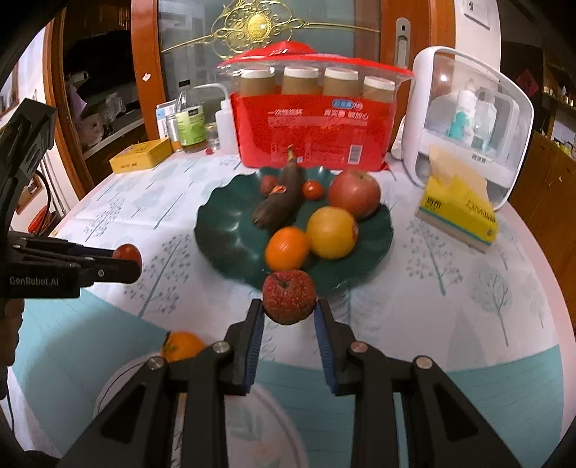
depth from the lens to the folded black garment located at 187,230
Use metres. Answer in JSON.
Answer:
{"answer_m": null}
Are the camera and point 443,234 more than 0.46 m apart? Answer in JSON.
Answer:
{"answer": false}
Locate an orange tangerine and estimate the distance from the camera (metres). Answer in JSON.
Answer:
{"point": [287, 248], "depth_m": 0.197}
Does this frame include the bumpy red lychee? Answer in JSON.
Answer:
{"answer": true}
